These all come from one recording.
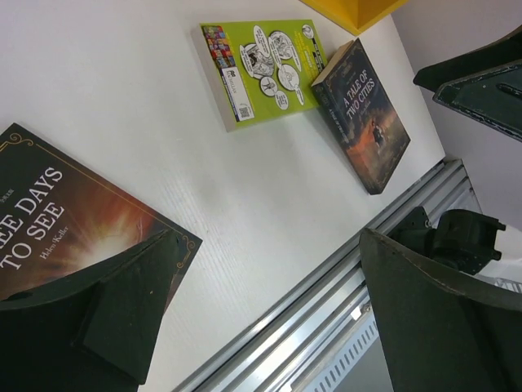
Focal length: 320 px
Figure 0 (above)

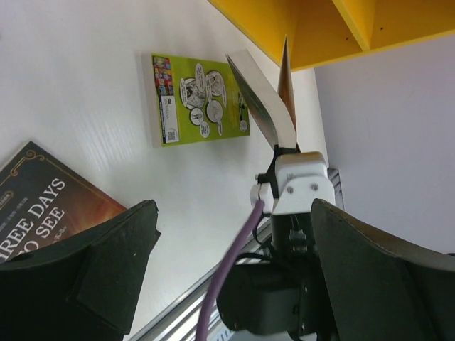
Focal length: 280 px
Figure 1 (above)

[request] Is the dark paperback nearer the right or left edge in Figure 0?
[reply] right
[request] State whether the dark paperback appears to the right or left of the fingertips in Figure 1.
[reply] left
